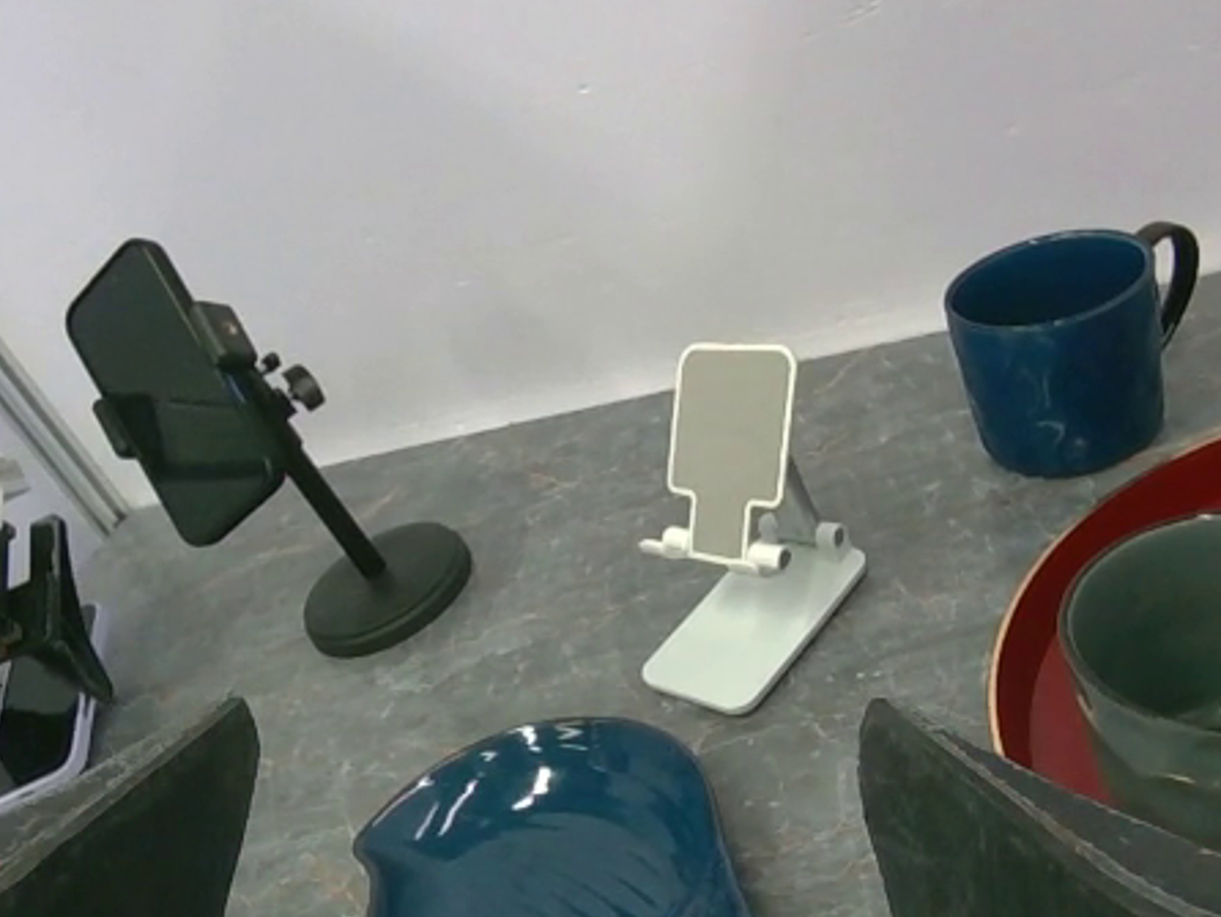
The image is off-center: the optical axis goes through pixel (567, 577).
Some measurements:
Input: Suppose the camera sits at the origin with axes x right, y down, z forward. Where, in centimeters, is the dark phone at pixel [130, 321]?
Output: [-22.2, -13.0, 54.0]
